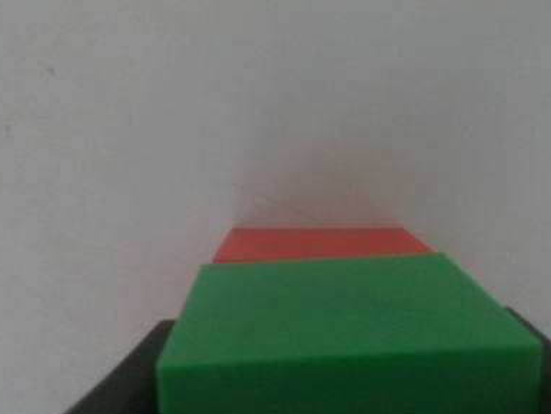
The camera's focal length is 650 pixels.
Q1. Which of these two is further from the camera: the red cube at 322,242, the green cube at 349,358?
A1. the red cube

